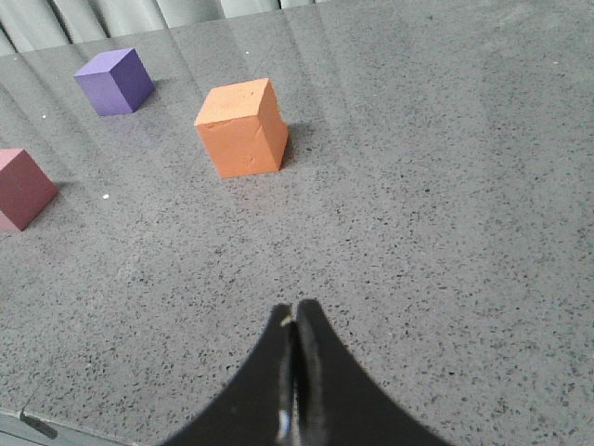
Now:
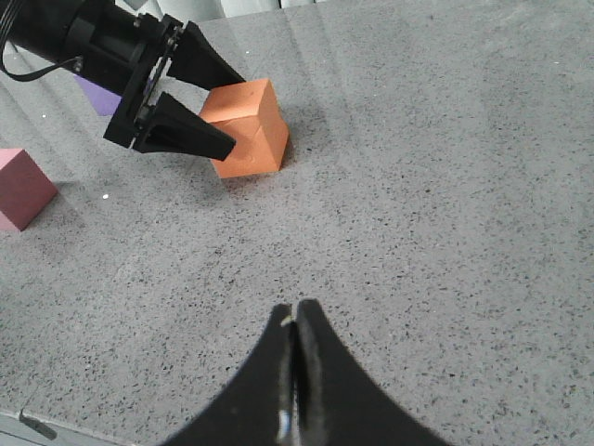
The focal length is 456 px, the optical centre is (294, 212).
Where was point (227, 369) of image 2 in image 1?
[228, 368]
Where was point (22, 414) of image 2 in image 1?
[23, 414]
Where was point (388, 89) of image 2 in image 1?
[387, 89]
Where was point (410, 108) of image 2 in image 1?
[410, 108]
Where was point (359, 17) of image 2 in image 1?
[359, 17]
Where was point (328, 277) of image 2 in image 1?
[327, 276]
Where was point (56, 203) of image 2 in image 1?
[56, 203]
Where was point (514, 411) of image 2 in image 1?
[513, 409]
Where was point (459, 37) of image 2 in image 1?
[459, 37]
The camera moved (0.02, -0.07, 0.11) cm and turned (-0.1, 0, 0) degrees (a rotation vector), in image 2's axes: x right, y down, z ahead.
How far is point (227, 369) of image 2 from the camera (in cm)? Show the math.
Same point in image 1: (228, 368)
Lens distortion: small
Without the rotation = (228, 368) rotated by (0.1, 0, 0) degrees = (228, 367)
Parallax in y = 367 - 369 = -2 px, too small to triangulate
Estimated depth ≈ 28.2 cm
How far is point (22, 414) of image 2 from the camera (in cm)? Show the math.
Same point in image 1: (23, 414)
Lens distortion: small
Without the rotation = (23, 414) rotated by (0.1, 0, 0) degrees = (23, 413)
Parallax in x = 23 - 22 = 1 px, too small to triangulate
Estimated depth ≈ 30.2 cm
